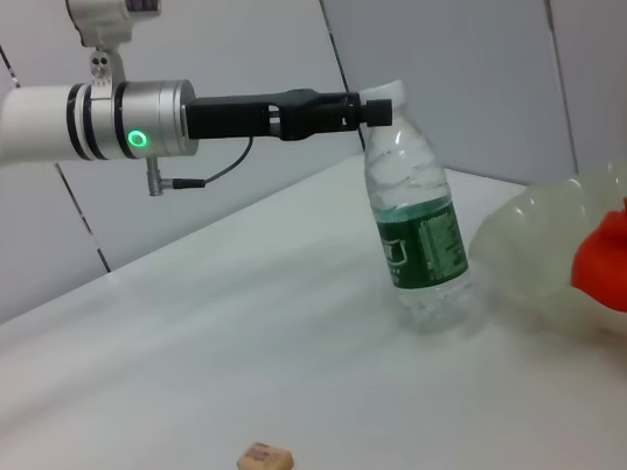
[INFO] the eraser at (265, 464) camera range: 18 inches
[INFO] sensor-to-spot at (590, 329) distance: 20 inches
[INFO] the spot at (13, 49) range from camera: 32 inches
[INFO] the spot at (178, 75) depth beyond the spot at (582, 411): 18 inches
[INFO] the spot at (76, 232) camera range: 36 inches
[INFO] the spot at (487, 239) depth (from camera): 23 inches
